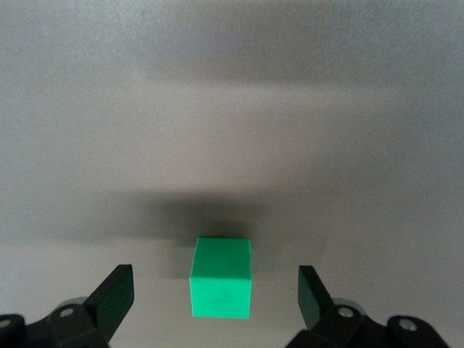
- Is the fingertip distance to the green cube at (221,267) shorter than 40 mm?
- yes
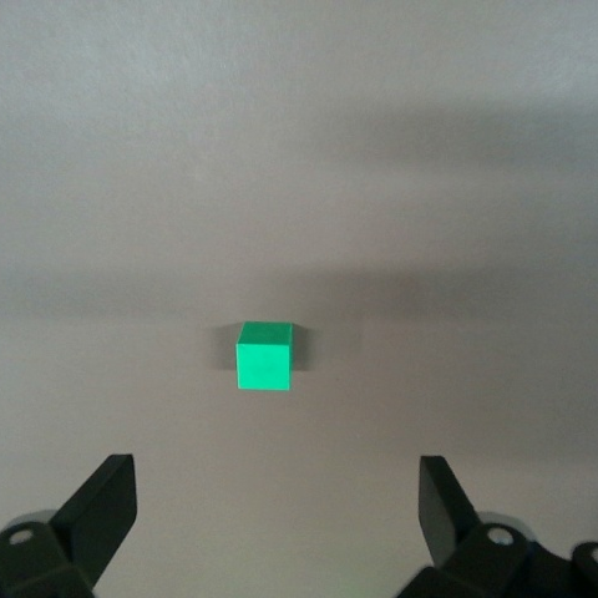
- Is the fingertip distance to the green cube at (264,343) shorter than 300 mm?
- yes
